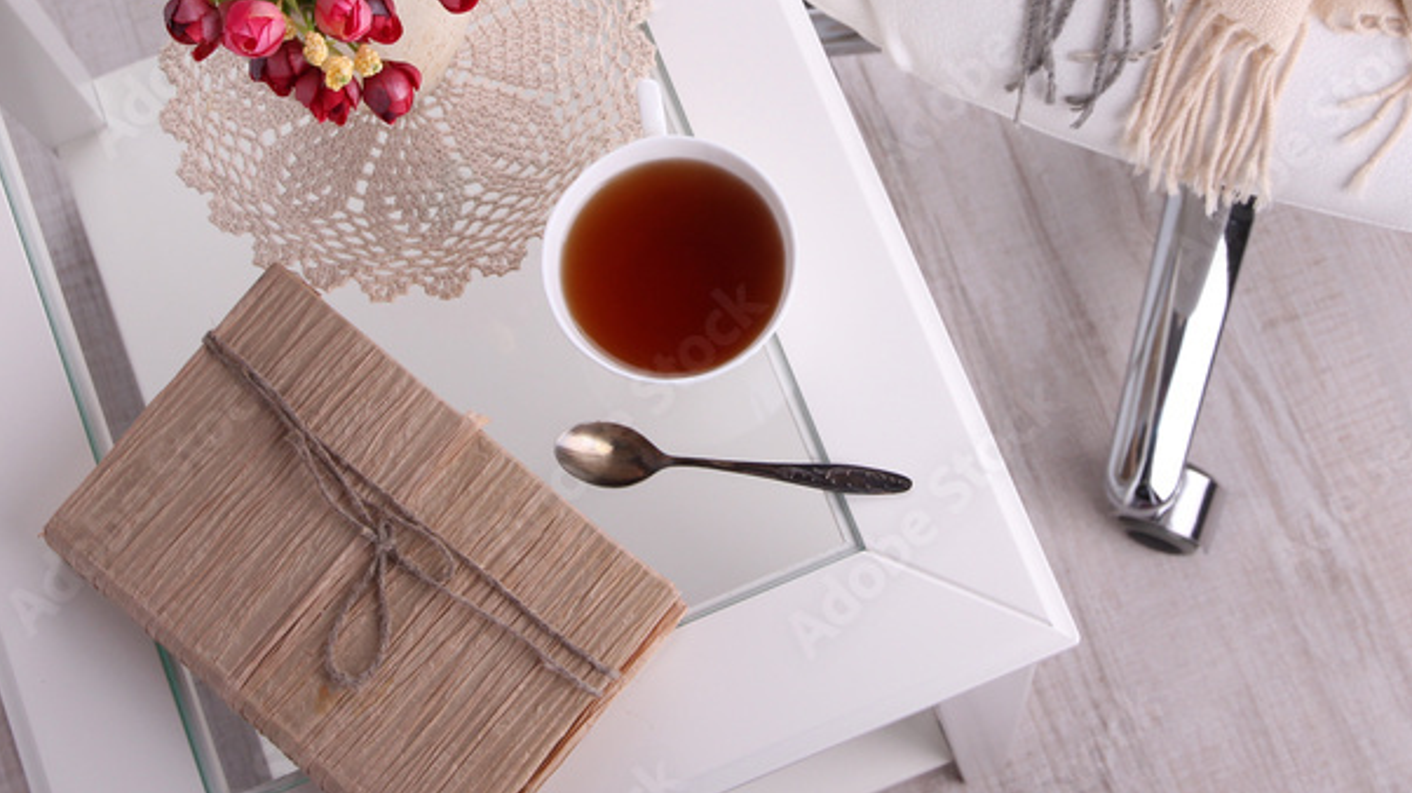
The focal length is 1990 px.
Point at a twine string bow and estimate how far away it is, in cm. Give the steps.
Location: (406, 557)
Edges: (205, 350), (599, 693)
Apparent span = √((599 − 205)² + (693 − 350)²) = 522 px
Real span ≈ 18.7 cm
Depth = focal length × real span ÷ apparent span = 1990 × 18.7 ÷ 522 = 71.3 cm
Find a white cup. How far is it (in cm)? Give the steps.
Location: (716, 317)
Edges: (639, 83), (704, 378)
Apparent span = √((704 − 639)² + (378 − 83)²) = 302 px
Real span ≈ 11.0 cm
Depth = focal length × real span ÷ apparent span = 1990 × 11.0 ÷ 302 = 72.5 cm
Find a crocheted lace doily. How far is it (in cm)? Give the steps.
Location: (444, 144)
Edges: (214, 224), (650, 8)
Apparent span = √((650 − 214)² + (224 − 8)²) = 487 px
Real span ≈ 19.0 cm
Depth = focal length × real span ÷ apparent span = 1990 × 19.0 ÷ 487 = 77.6 cm
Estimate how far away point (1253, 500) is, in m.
1.14
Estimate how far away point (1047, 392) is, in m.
1.17
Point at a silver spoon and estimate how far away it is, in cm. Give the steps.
Location: (643, 461)
Edges: (554, 446), (911, 484)
Apparent span = √((911 − 554)² + (484 − 446)²) = 359 px
Real span ≈ 14.0 cm
Depth = focal length × real span ÷ apparent span = 1990 × 14.0 ÷ 359 = 77.6 cm
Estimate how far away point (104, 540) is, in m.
0.72
